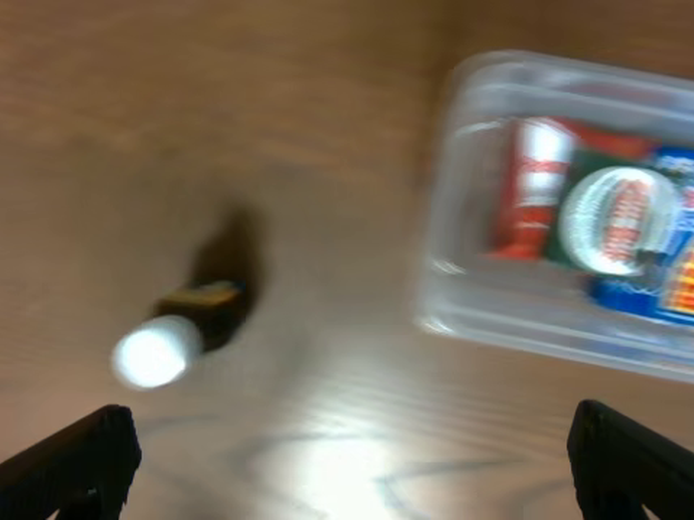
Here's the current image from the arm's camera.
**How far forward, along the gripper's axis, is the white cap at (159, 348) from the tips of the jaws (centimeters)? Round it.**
about 11cm

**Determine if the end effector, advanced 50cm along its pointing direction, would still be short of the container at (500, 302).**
no

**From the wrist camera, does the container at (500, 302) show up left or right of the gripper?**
right

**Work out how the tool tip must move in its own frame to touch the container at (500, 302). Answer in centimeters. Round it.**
right by 11cm, down by 10cm, forward by 21cm

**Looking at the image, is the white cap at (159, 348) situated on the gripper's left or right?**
left

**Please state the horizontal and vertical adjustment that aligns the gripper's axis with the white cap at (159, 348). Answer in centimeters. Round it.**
left by 9cm, down by 6cm

